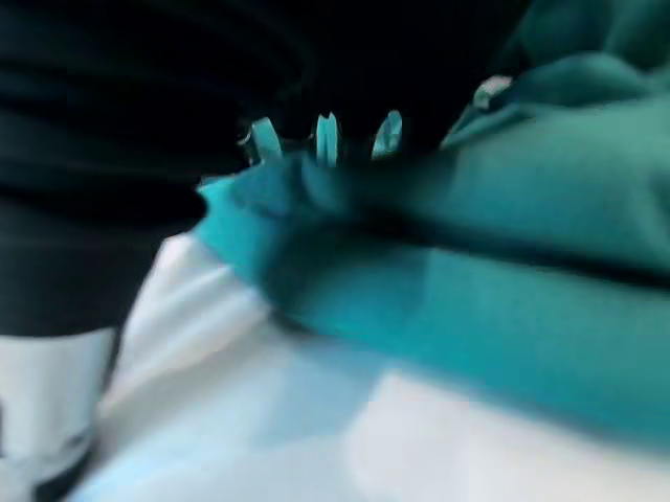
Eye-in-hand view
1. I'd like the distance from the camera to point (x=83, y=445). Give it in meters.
Roughly 0.083 meters
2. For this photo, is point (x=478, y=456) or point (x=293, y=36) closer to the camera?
Point (x=293, y=36)
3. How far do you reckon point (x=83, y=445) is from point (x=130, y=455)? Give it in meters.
Roughly 0.027 meters
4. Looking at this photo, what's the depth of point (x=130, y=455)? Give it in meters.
Roughly 0.105 meters
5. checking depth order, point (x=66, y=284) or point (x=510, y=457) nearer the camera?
Point (x=66, y=284)
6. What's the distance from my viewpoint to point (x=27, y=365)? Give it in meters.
Roughly 0.066 meters
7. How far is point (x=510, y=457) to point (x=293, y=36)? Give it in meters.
Roughly 0.110 meters
